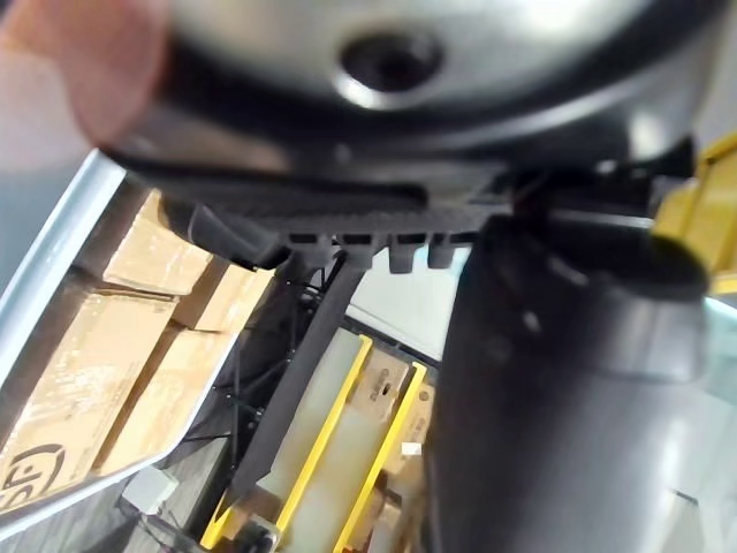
How far from the camera would you say point [662, 338] is? Use cm. Answer in a sentence. Answer: Its depth is about 4.0 cm.
How far from the camera would you say point [97, 446] is? Use cm. Answer in a sentence. Answer: Its depth is about 45.3 cm.
How far from the camera would you say point [161, 248] is? Use cm. Answer in a sentence. Answer: Its depth is about 40.2 cm.
How far from the camera would you say point [608, 24] is? Use cm. Answer in a sentence. Answer: Its depth is about 3.5 cm.
How far from the camera would you say point [130, 333] is? Use cm. Answer in a sentence. Answer: Its depth is about 42.4 cm.
How far from the camera would you say point [103, 122] is? Use cm. Answer in a sentence. Answer: Its depth is about 4.6 cm.
Estimate the camera's range to point [30, 175]. Use cm. Tell me briefly. Answer: Roughly 31.3 cm.
